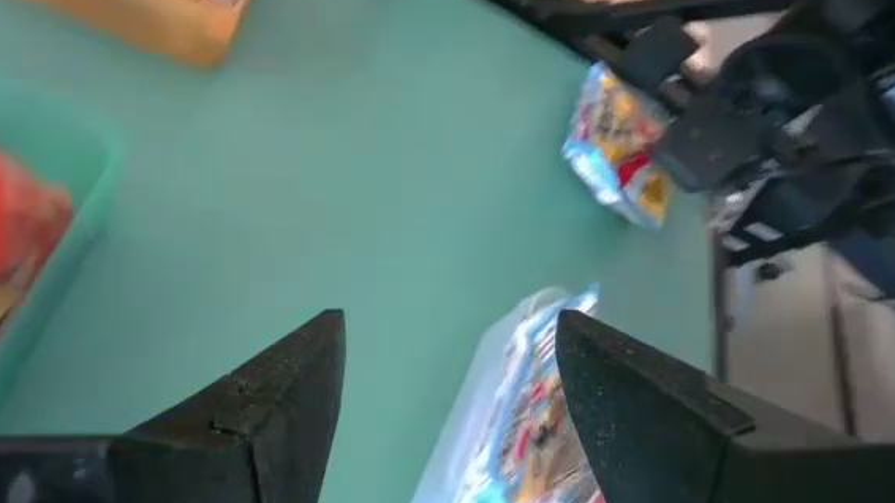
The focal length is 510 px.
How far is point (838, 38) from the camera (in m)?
0.271
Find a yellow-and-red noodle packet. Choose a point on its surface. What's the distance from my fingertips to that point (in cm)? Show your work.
Where the fingertips would meet: pixel (453, 332), depth ≈ 11.0 cm
Yellow-and-red noodle packet: pixel (615, 152), depth ≈ 45.9 cm
Forward = object depth − fingertip depth = 45.9 − 11.0 = 34.9 cm
Right of the fingertips ≈ 17.9 cm
Down from the fingertips ≈ -10.0 cm
Distance = √(forward² + right² + down²) = √(34.9² + 17.9² + (-10.0)²) = 40.5 cm
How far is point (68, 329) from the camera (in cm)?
27.6
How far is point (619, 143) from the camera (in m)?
0.465
